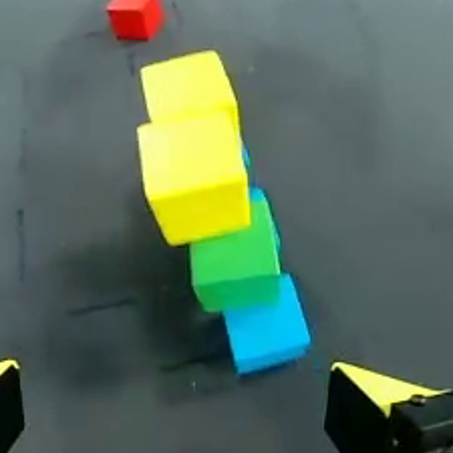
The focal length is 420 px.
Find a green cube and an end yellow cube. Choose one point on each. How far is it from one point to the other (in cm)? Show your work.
Green cube: at (230, 266), depth ≈ 14.1 cm
End yellow cube: at (186, 85), depth ≈ 14.7 cm
Difference in the image plane ≈ 6.5 cm
Depth difference = 14.7 - 14.1 = 0.6 cm
Distance = √(difference in the image plane² + depth difference²) = √(6.5² + 0.6²) = 6.5 cm
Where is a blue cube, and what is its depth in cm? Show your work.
Location: (266, 335)
Edge pixels: (230, 336), (303, 313)
Size in pixels = √((303 - 230)² + (336 - 313)²) = 77 px
Actual size ≈ 3.0 cm
Distance from the camera = focal length · actual size / size in pixels = 420 · 3.0 / 77 = 16.4 cm
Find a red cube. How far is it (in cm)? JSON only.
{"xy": [137, 15], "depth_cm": 29.1}
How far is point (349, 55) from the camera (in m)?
0.270
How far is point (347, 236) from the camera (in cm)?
20.2
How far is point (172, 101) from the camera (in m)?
0.144
